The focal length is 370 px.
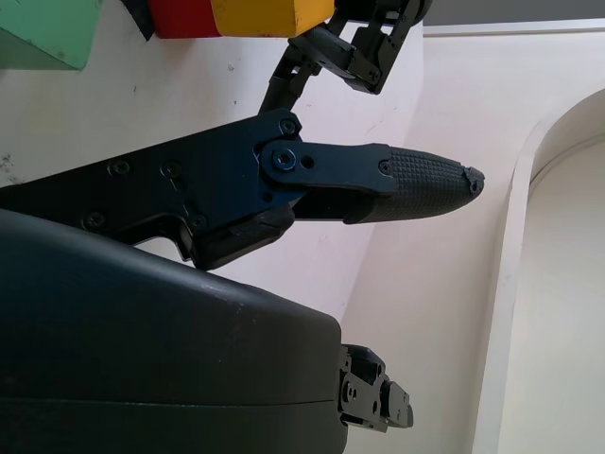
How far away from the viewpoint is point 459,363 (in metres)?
0.645

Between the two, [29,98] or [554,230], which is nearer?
[29,98]

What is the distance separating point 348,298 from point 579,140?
1.940 ft

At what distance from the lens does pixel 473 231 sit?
0.757m

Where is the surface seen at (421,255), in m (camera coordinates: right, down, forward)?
(0.224, 0.057, 0.752)

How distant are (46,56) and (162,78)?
0.107 meters

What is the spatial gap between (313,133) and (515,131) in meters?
0.627

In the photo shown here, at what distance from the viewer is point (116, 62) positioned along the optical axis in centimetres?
19.9

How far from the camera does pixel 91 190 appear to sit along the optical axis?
7.3 centimetres

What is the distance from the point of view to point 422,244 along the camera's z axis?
30.09 inches

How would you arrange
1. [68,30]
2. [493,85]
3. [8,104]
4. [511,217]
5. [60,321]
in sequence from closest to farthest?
1. [60,321]
2. [68,30]
3. [8,104]
4. [511,217]
5. [493,85]

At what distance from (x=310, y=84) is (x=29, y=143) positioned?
29.7 cm

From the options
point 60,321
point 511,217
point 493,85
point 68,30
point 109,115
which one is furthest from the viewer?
point 493,85

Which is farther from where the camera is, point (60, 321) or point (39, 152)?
point (39, 152)

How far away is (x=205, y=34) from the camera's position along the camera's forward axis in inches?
7.87

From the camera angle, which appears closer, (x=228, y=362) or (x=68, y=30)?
(x=228, y=362)

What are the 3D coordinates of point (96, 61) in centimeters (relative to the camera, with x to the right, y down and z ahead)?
(-11.0, -8.5, 18.9)

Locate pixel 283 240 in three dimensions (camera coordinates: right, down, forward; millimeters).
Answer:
(-31, 14, 419)

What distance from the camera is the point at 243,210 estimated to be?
0.085 meters

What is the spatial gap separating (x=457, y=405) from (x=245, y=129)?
67.1cm

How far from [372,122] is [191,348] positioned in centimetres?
63.1

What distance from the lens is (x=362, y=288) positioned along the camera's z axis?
736mm

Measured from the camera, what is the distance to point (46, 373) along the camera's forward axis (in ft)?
0.153
